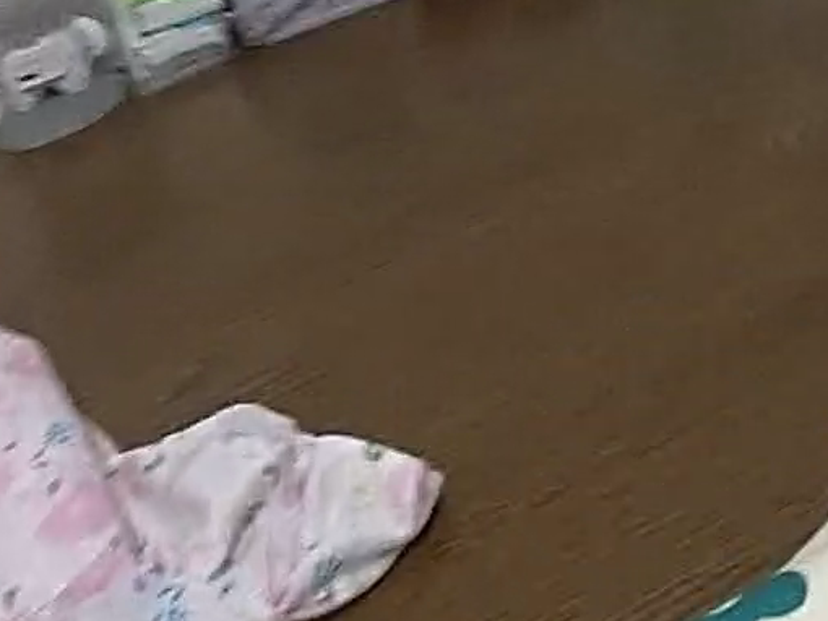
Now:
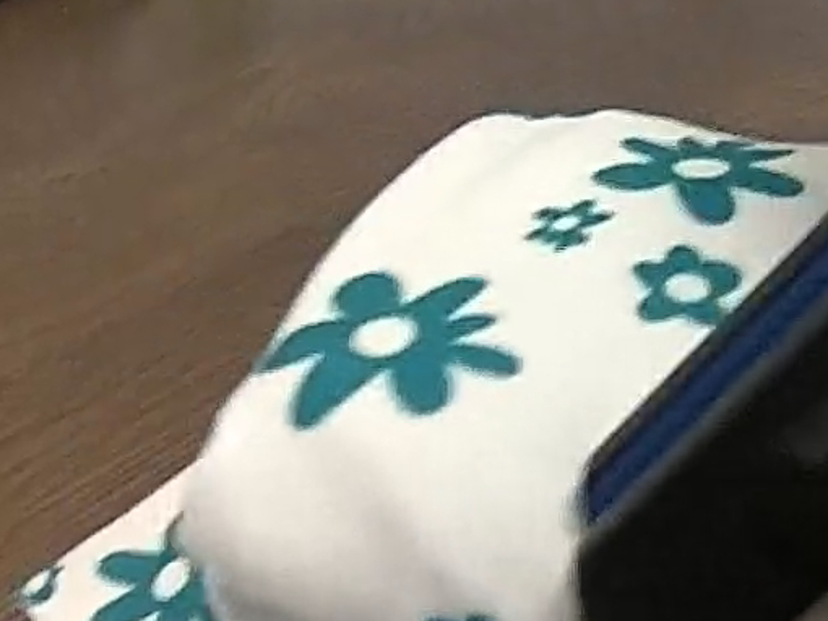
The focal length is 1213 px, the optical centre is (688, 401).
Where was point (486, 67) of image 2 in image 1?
out of view
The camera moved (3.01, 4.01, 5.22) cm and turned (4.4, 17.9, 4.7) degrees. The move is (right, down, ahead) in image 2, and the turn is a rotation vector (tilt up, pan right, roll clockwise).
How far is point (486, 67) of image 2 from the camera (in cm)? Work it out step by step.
In image 1: out of view, so can't triangulate
Estimated depth ≈ 40.8 cm
